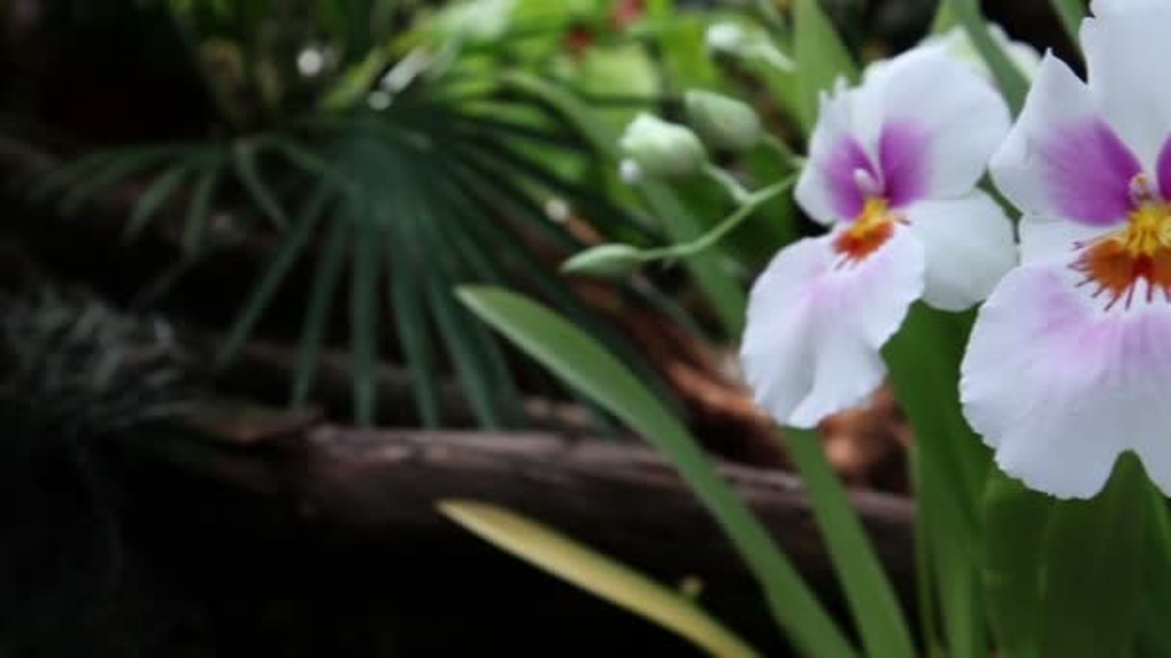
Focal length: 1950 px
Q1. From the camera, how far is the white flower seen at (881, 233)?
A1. ~46.8 cm

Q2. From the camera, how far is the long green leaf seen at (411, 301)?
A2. ~73.2 cm

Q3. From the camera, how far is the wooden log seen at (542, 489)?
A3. ~68.6 cm

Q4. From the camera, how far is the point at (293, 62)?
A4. ~90.5 cm

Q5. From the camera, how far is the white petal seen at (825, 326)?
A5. ~45.7 cm

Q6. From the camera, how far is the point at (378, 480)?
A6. ~69.9 cm

